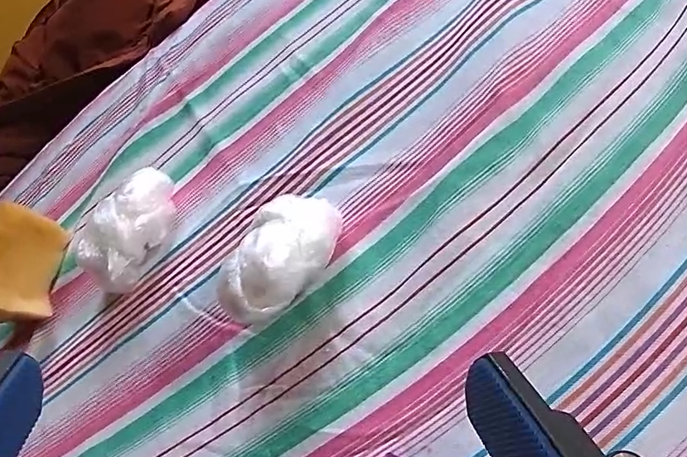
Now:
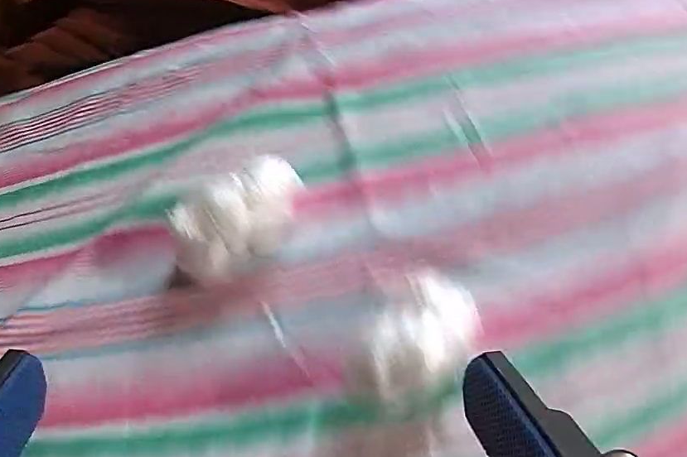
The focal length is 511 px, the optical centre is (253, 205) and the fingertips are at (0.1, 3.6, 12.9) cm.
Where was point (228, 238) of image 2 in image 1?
[119, 247]
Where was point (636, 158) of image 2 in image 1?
[462, 5]
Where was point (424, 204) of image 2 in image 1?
[276, 145]
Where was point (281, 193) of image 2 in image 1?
[152, 193]
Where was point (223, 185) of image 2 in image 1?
[102, 209]
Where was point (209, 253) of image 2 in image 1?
[108, 266]
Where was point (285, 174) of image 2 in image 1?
[153, 177]
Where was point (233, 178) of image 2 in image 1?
[109, 200]
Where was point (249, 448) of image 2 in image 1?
[190, 409]
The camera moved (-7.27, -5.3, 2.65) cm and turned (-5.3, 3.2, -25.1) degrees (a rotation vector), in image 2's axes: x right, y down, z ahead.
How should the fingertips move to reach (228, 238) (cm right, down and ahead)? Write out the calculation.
Same point in image 1: (119, 247)
Lens distortion: small
Corrected for the turn = (119, 247) rotated by (5.3, -3.2, 25.1) degrees = (94, 133)
Disparity in x = 94 - 228 = -134 px
Pixels from centre = 94 - 253 = -159 px
Depth = (focal length × move right - pixels from centre × move ahead) / disparity = (511 × (-7.27) - (-159) × 2.65) / (-134) = (-3714.97 - (-421.35)) / (-134) = -3293.62 / (-134) = 24.6 cm
Right of the camera = (x - centre x) × depth / focal length = (228 - 253) × 24.6 / 511 = -1.2 cm
Down from the camera = (y - centre y) × depth / focal length = (238 - 205) × 24.6 / 511 = 1.6 cm
From the fingertips = (right, down, depth) - fingertips = (-1.2, 1.6, 24.6) - (0.1, 3.6, 12.9) = (-1.3, -2.0, 11.7) cm
Would the fingertips close on that exact spot? no
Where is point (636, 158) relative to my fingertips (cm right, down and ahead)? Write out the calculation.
Same point in image 1: (462, 5)
Lens distortion: too large to triangulate
Depth ≈ 22.9 cm
Right of the camera ≈ 21.8 cm
Down from the camera ≈ -2.7 cm
From the fingertips = (right, down, depth) - fingertips = (21.8, -2.7, 22.9) - (0.1, 3.6, 12.9) = (21.7, -6.3, 10.0) cm
Would the fingertips close on that exact spot? no
